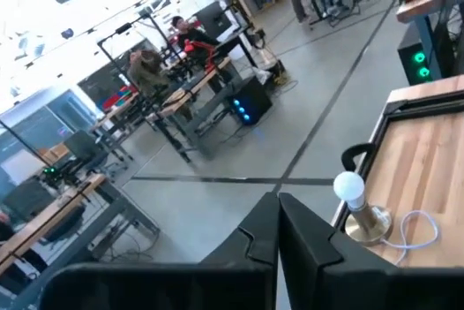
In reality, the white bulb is 5.6 cm wide.
